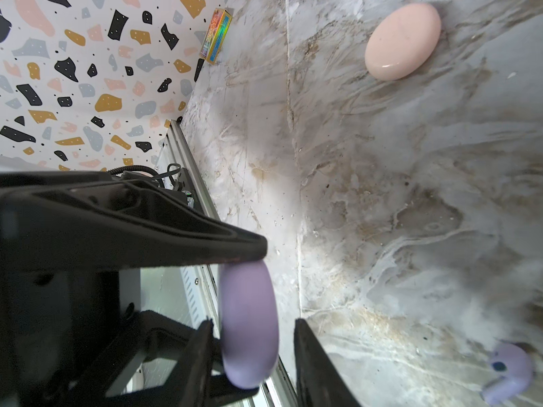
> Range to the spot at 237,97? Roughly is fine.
About 37 cm.
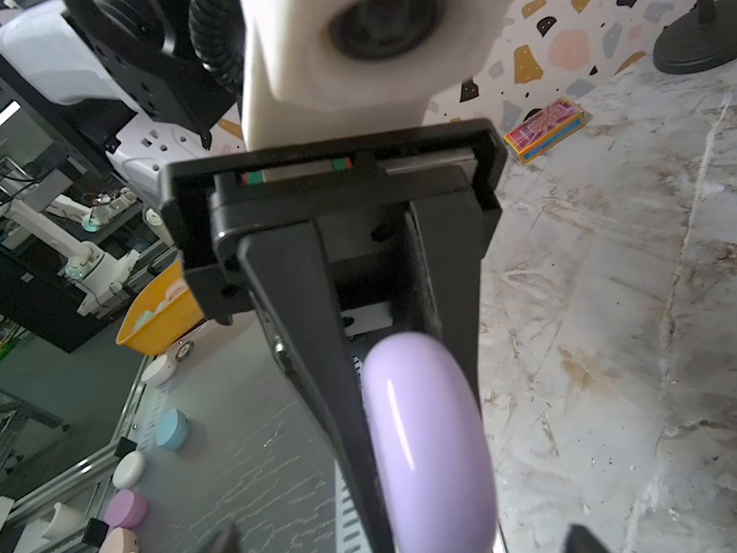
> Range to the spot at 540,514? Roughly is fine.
About 30 cm.
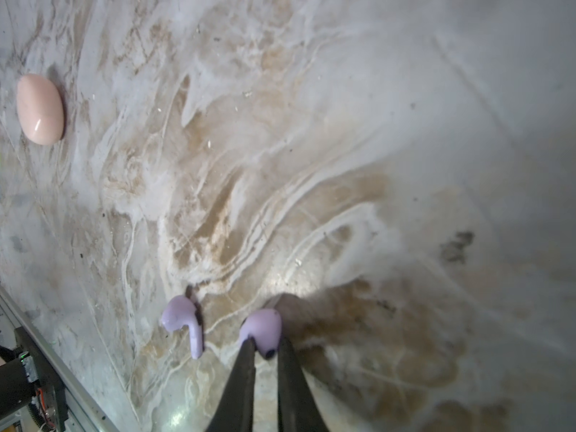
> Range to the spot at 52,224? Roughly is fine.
About 23 cm.
